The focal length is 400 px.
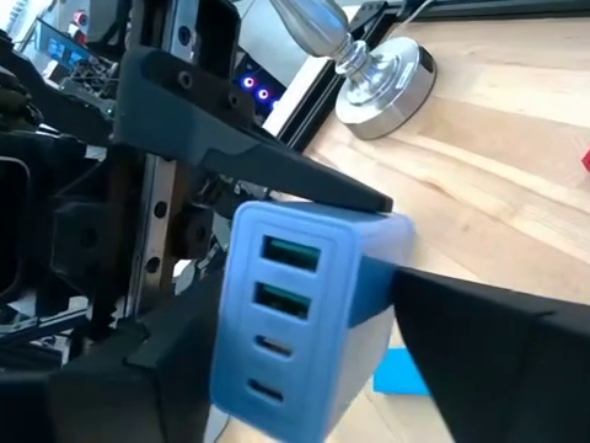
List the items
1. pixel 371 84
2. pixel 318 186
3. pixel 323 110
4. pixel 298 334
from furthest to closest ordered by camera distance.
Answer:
pixel 323 110 > pixel 371 84 > pixel 318 186 > pixel 298 334

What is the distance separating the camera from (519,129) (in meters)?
0.356

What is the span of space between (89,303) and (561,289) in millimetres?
291

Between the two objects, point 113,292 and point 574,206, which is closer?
point 113,292

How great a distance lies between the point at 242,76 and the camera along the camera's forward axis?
2430 mm

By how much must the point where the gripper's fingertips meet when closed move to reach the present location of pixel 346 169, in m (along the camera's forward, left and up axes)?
(0.408, -0.059, 0.085)

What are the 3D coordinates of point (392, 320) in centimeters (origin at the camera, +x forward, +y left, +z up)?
(11.4, -2.7, -2.8)

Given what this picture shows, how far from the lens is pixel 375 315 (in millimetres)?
93

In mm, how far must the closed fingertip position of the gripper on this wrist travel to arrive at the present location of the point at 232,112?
77

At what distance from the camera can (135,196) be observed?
0.143m

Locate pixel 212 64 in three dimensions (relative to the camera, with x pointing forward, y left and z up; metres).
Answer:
(0.162, 0.034, 0.064)

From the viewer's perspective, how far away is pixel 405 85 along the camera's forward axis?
1.480 ft

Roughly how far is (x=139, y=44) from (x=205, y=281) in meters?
0.089

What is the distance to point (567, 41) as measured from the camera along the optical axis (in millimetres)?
359

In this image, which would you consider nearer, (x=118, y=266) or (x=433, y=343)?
(x=433, y=343)

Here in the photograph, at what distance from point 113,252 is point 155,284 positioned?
2.0cm

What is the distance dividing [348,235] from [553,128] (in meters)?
0.338

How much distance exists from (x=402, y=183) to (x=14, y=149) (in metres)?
0.371

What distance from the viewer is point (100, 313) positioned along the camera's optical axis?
13.7cm

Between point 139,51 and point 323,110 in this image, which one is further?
point 323,110

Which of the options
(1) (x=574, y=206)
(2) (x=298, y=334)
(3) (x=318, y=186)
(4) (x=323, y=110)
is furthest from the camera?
(4) (x=323, y=110)

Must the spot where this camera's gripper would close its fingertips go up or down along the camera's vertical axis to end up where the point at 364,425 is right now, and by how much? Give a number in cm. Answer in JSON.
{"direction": "down", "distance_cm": 15.4}

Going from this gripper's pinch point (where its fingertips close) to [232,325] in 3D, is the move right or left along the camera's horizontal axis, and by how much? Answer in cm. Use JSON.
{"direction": "left", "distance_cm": 1.9}

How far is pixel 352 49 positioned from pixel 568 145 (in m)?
0.245

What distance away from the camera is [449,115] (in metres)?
0.424

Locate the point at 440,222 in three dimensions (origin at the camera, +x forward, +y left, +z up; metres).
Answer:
(0.375, -0.134, 0.000)

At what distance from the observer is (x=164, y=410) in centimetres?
6.1
